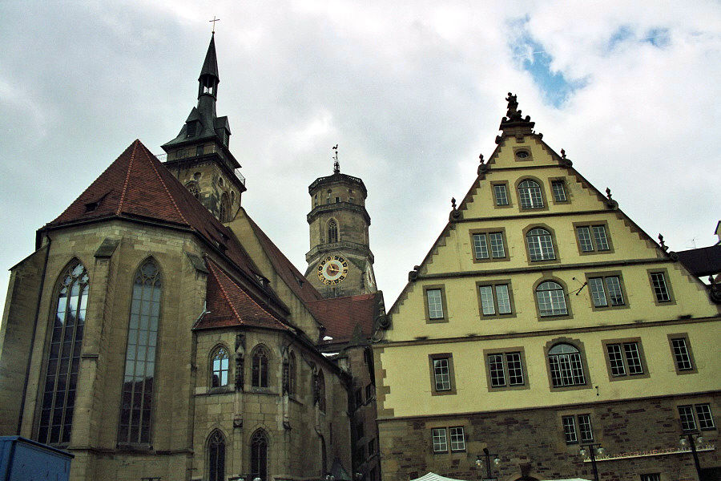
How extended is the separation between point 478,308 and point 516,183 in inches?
223

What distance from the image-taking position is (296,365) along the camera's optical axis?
2873 centimetres

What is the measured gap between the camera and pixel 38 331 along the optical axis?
82.4 ft

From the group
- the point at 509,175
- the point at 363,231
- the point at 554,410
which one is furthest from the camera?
the point at 363,231

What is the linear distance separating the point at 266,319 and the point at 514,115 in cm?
1376

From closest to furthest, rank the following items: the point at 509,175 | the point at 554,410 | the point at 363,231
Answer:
the point at 554,410 → the point at 509,175 → the point at 363,231

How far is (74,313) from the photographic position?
25312mm

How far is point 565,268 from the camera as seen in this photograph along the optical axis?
2441 cm

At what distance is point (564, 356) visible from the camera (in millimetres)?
23109

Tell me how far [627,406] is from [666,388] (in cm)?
158

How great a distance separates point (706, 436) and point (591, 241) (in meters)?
7.90

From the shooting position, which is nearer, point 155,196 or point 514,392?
point 514,392

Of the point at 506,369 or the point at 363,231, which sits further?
the point at 363,231

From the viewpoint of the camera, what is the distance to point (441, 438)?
2188 cm

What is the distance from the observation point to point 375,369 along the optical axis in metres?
23.0

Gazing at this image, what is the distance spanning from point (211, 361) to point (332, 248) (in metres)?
31.6

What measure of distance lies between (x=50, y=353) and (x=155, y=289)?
4.62 meters

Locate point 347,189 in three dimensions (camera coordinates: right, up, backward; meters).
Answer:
(-1.24, 4.77, -59.62)

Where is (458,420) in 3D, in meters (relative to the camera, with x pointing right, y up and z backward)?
(3.41, -6.24, -22.06)

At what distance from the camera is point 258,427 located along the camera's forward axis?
24.6m

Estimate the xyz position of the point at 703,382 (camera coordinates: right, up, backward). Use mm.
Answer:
(12103, -5013, -22406)

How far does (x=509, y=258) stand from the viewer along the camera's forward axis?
24578 mm

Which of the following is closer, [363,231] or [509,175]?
[509,175]
